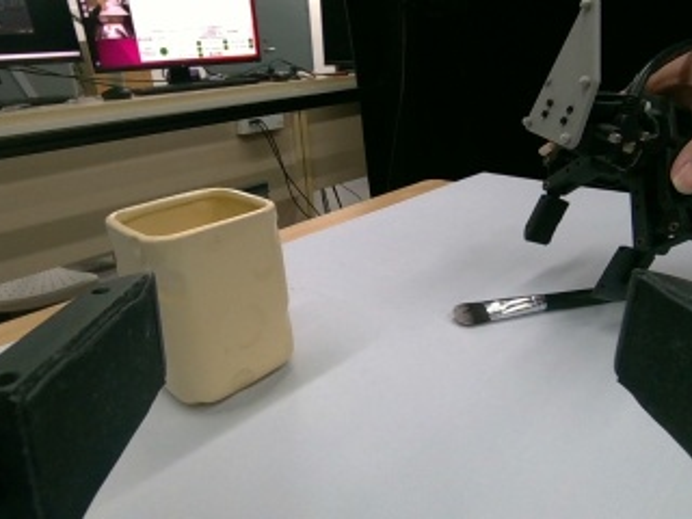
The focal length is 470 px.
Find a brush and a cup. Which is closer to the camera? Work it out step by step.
Brush: at (478, 312), depth ≈ 34.0 cm
Cup: at (197, 236), depth ≈ 23.9 cm
Depths: 23.9 < 34.0
Closer: cup
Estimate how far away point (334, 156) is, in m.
1.933
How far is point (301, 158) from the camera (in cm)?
182.3
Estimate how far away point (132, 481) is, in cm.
23.4
